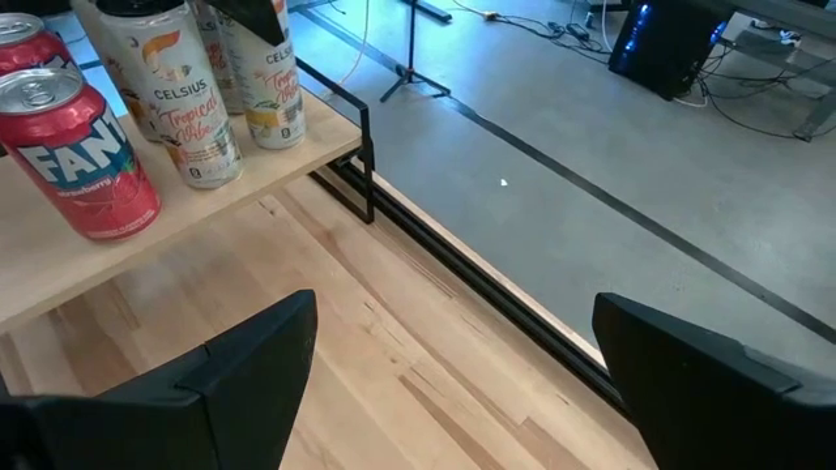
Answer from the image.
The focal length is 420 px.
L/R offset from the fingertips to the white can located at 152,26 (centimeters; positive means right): -19
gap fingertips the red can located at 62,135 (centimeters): 30
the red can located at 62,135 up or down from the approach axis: up
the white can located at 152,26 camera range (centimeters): 28
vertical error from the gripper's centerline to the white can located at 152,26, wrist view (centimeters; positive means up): +9
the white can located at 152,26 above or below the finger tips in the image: above
